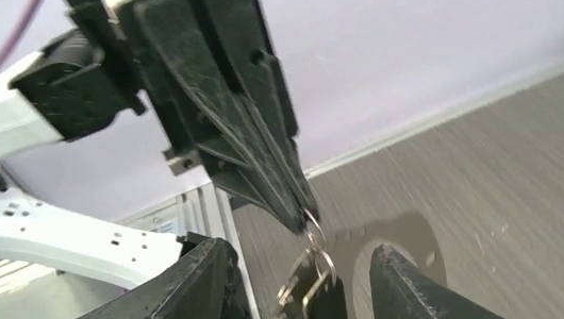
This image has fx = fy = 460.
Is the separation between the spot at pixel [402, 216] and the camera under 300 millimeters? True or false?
False

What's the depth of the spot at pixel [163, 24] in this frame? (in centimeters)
20.8 centimeters

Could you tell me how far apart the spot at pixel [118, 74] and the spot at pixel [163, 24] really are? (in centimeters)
12.6 centimeters

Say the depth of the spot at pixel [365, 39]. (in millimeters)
756 millimeters

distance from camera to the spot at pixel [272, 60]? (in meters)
0.246 meters

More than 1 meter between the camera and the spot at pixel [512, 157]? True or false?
False

